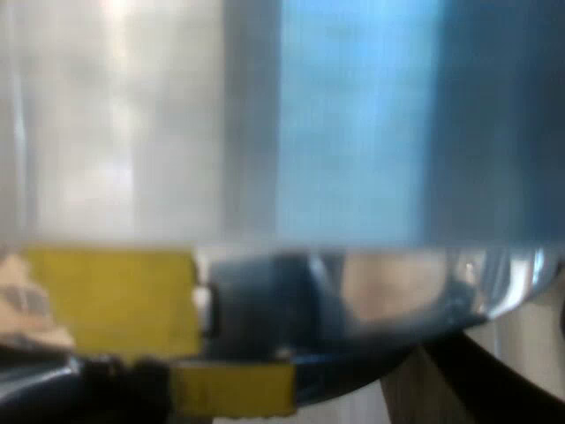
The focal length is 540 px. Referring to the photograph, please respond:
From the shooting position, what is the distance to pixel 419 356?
0.090m

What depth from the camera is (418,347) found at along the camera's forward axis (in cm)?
9.0

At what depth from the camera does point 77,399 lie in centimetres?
7.6

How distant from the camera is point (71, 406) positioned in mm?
76

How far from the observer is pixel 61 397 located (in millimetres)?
75

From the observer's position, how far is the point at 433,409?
87 mm
